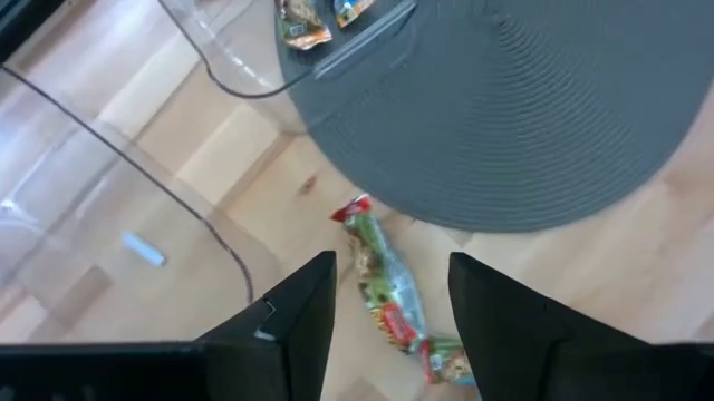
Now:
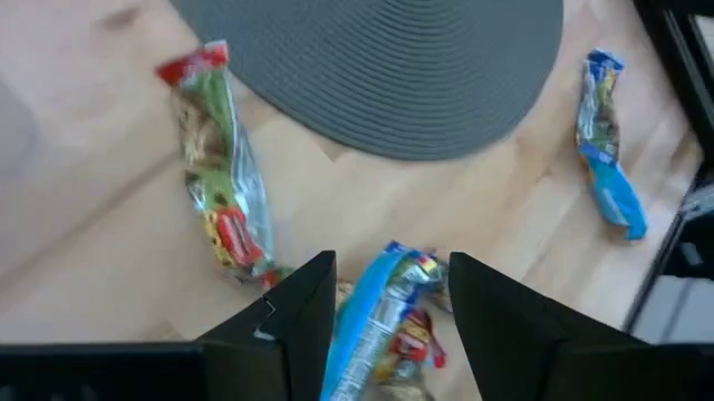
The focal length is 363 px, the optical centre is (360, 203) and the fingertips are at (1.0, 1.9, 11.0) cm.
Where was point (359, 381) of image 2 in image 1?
out of view
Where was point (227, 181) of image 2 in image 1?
[384, 283]
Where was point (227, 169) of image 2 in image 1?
[383, 275]
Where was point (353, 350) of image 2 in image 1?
out of view
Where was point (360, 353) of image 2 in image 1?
out of view
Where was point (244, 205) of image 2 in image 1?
[399, 298]
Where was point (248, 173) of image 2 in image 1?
[398, 273]
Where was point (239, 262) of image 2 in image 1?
[400, 342]
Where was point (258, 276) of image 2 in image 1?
[415, 350]
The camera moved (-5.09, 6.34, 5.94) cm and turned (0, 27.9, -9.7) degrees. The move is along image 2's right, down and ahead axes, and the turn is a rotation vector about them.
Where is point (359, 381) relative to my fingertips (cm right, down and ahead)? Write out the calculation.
In image 1: out of view, so can't triangulate
Depth by eye ≈ 18.9 cm
Right of the camera = (x - centre x) · depth / focal length = (359 - 360) · 18.9 / 363 = -0.1 cm
Down from the camera = (y - centre y) · depth / focal length = (381 - 203) · 18.9 / 363 = 9.3 cm
From the fingertips = (right, down, depth) - fingertips = (-0.1, 9.3, 18.9) - (1.0, 1.9, 11.0) = (-1.1, 7.4, 7.9) cm
Between the fingers? no
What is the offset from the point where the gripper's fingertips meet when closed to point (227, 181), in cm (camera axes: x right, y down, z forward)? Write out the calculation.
In image 1: (384, 283)
Lens distortion: small
With the camera's turn undone = (384, 283) rotated by (0, -27.9, 9.7) degrees = (182, 278)
Parallax in y = 278 - 181 = 97 px
Pixels from centre = 278 - 203 = 75 px
Depth = (focal length · move down - pixels from centre · move ahead) / parallax = (363 · 6.34 - 75 · 5.94) / 97 = (2301.42 - 445.5) / 97 = 1855.92 / 97 = 19.1 cm
Right of the camera = (x - centre x) · depth / focal length = (227 - 360) · 19.1 / 363 = -7.0 cm
Down from the camera = (y - centre y) · depth / focal length = (181 - 203) · 19.1 / 363 = -1.2 cm
From the fingertips = (right, down, depth) - fingertips = (-7.0, -1.2, 19.1) - (1.0, 1.9, 11.0) = (-8.0, -3.1, 8.1) cm
Between the fingers? no
